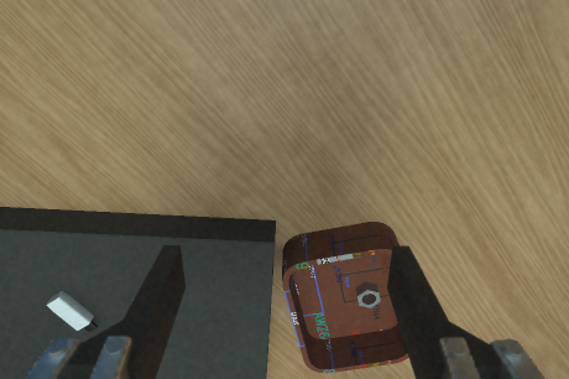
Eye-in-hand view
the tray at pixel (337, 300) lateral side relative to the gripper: Right
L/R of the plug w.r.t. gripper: Left
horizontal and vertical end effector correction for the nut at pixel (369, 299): 6.1 centimetres right; 12.1 centimetres down
